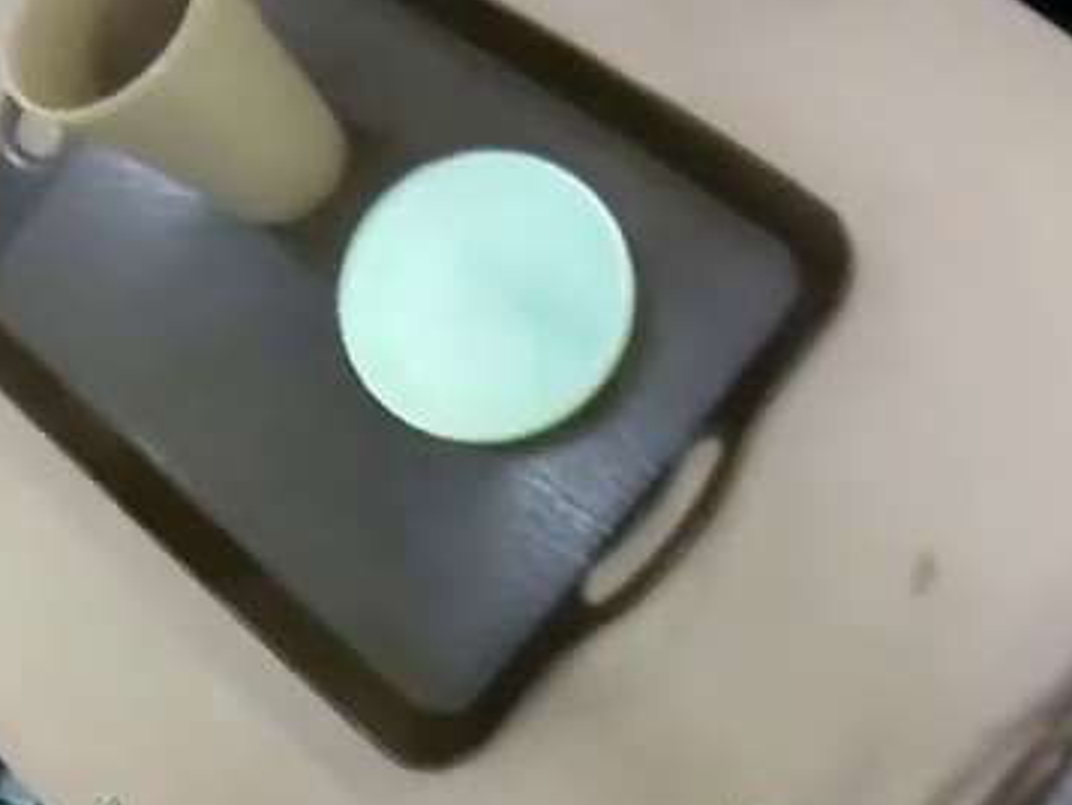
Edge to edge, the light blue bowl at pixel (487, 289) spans 0.12 m.
